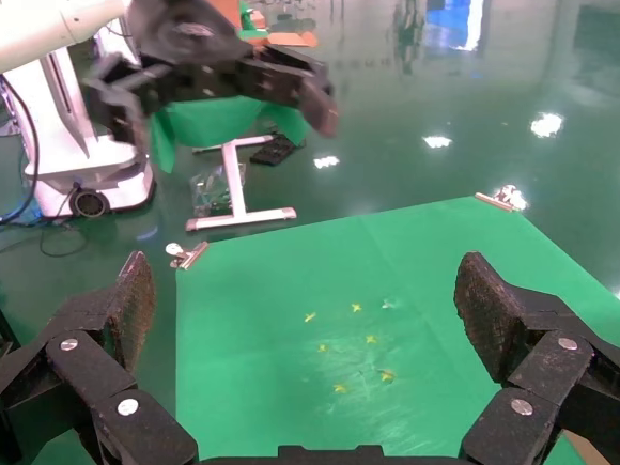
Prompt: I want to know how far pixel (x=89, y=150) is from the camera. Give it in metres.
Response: Maybe 2.28 m.

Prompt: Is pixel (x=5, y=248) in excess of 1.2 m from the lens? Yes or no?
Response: yes

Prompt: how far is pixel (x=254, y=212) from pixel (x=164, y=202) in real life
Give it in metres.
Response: Best guess: 0.60 m.

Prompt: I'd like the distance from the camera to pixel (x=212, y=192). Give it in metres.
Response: Looks like 2.35 m.

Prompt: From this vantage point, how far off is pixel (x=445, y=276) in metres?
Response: It's roughly 0.71 m from the lens.

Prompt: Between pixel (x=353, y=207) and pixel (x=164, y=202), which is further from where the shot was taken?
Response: Pixel (x=164, y=202) is the farther one.

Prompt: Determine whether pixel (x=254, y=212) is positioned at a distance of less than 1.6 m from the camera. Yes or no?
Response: no

